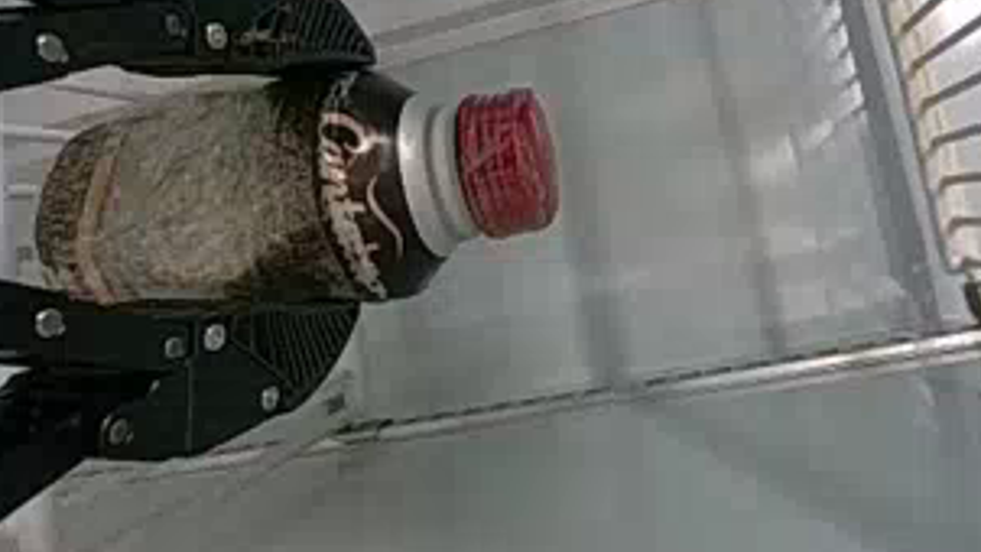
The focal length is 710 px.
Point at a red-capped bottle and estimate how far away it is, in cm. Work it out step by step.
Location: (488, 163)
Endpoints: (47, 186), (557, 186)
Apparent size = 557 - 47 = 510 px
Real size: about 13.5 cm
Depth = focal length * real size / apparent size = 710 * 13.5 / 510 = 18.8 cm
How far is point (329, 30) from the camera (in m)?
0.168
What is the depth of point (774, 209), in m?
0.324
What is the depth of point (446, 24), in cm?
35.0
